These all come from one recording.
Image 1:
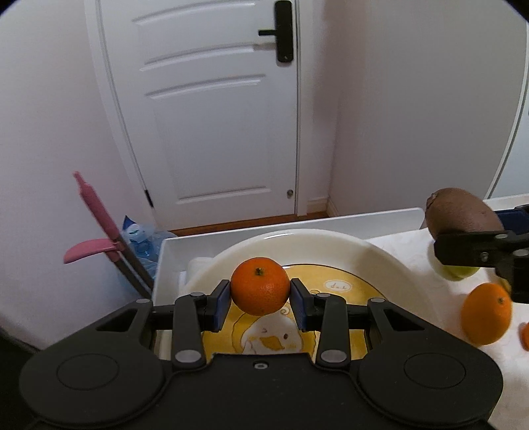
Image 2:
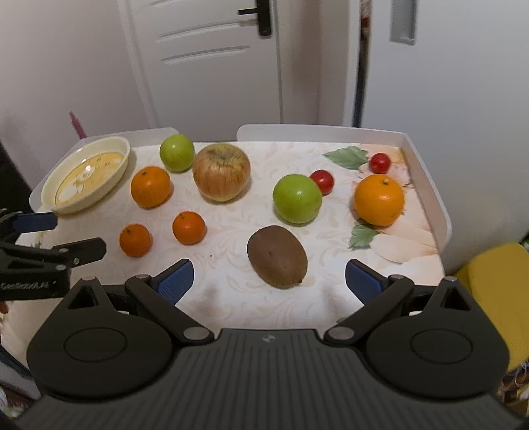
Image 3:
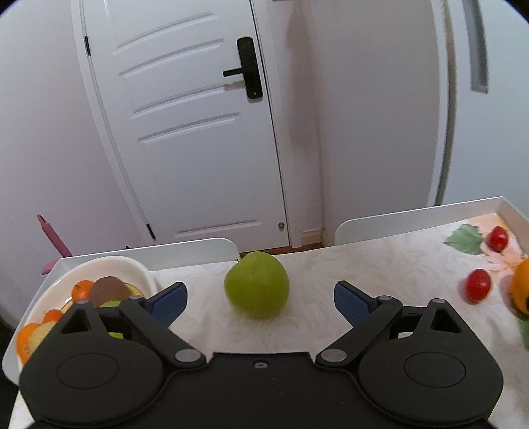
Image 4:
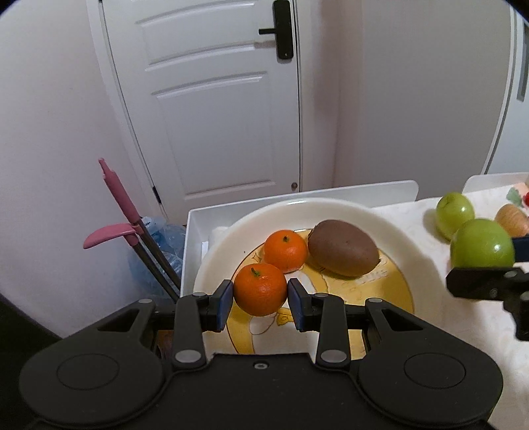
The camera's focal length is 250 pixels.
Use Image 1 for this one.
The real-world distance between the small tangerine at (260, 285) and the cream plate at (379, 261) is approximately 109mm.
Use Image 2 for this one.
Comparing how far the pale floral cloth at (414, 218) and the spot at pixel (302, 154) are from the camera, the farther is the spot at pixel (302, 154).
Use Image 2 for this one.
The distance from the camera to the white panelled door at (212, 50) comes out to 934mm.
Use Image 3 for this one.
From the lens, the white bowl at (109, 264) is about 239mm away.
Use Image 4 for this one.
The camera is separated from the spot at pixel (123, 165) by 896mm.
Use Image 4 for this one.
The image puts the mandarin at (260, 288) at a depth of 132mm.
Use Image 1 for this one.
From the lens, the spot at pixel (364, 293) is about 182mm away.
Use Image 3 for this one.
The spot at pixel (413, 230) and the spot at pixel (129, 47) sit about 1135mm from each other.
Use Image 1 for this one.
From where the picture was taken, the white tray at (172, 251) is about 192mm away.
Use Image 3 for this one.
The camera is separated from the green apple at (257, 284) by 182mm.
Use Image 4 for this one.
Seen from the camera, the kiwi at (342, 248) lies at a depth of 182mm.
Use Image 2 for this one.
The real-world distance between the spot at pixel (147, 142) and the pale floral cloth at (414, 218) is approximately 433mm.
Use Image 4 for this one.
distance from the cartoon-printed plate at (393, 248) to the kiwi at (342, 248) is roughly 59mm
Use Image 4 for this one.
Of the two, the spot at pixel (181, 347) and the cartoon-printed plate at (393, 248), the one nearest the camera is the spot at pixel (181, 347).
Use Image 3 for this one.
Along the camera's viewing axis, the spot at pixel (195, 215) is 1157mm out.
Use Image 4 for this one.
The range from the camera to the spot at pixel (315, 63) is 797mm.
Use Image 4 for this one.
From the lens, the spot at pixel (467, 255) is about 102mm away.
